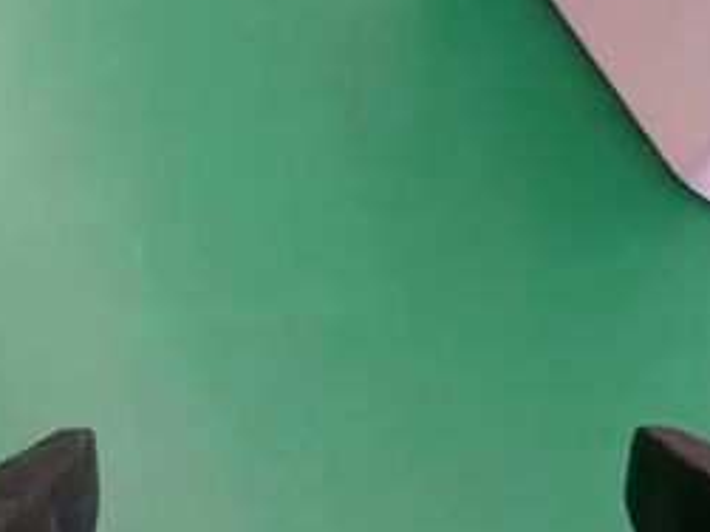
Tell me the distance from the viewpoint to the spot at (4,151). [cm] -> approximately 24.0 cm
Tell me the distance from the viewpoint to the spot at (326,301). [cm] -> approximately 24.4 cm
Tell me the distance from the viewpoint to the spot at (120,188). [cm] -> approximately 24.5 cm
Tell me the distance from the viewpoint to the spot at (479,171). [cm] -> approximately 28.4 cm
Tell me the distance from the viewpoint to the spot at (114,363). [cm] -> approximately 21.8 cm
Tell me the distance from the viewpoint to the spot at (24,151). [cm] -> approximately 24.2 cm
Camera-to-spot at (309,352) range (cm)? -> approximately 23.5 cm
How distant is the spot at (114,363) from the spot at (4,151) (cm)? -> approximately 6.8 cm
